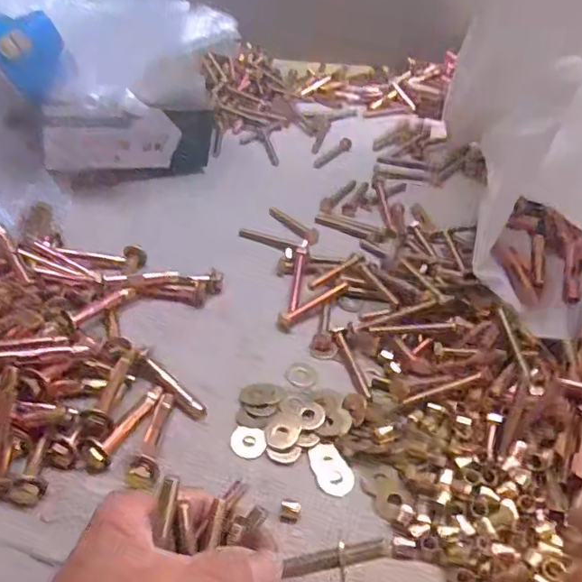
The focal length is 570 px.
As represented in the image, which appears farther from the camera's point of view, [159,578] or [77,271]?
[77,271]

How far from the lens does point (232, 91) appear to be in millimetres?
694

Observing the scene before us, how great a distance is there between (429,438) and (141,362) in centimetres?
18.7

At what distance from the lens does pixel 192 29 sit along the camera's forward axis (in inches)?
20.15

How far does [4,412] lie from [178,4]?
0.380 metres

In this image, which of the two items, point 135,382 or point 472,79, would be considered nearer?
point 135,382

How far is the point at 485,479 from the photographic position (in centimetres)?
32.0

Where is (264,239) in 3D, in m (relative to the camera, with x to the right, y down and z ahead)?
(-0.024, -0.045, 0.501)

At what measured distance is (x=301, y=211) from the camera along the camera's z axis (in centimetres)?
57.4

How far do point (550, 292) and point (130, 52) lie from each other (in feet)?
1.301

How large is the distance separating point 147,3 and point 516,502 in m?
0.469

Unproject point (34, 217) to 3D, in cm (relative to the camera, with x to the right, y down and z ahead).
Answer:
(-21.7, -6.3, 46.1)

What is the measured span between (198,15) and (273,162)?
16.0 centimetres

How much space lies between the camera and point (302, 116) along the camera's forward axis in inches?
26.89

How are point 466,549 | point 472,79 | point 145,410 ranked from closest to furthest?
point 466,549 < point 145,410 < point 472,79

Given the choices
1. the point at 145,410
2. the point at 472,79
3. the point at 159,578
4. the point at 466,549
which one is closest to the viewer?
the point at 159,578

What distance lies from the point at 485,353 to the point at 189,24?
1.240ft

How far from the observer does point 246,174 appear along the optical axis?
58.5 cm

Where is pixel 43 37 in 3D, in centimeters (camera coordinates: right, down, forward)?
(-19.7, -20.3, 43.9)

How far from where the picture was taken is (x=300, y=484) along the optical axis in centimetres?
32.6

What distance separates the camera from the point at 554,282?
0.445 meters

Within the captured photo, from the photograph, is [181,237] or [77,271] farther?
[181,237]

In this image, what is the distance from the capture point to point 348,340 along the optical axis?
41.3 centimetres
